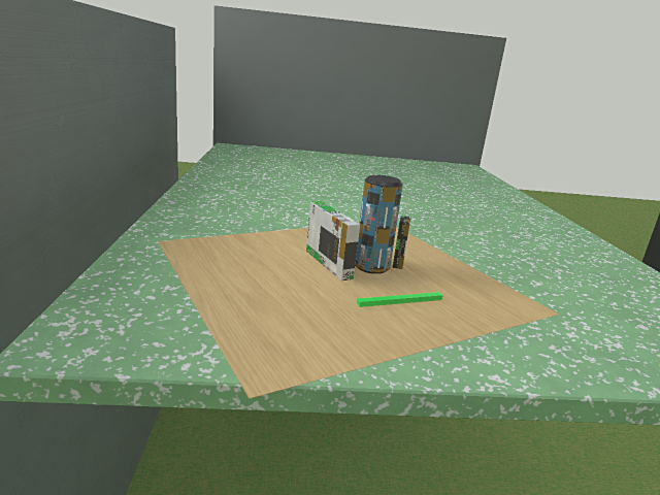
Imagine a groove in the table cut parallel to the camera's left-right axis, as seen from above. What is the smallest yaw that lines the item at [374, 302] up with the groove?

19 degrees

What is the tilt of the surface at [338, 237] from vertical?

0 degrees

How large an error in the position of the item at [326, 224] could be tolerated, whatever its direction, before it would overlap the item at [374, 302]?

2.5 inches

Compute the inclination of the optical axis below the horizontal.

21 degrees

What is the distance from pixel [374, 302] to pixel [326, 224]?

5.6 inches

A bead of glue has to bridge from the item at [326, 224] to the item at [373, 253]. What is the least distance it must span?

0.9 inches

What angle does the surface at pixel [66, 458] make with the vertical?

0 degrees

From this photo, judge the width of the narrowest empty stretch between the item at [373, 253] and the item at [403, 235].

0.2 inches

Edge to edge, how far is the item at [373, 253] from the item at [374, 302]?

3.0 inches

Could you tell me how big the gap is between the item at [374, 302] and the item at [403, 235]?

3.5 inches

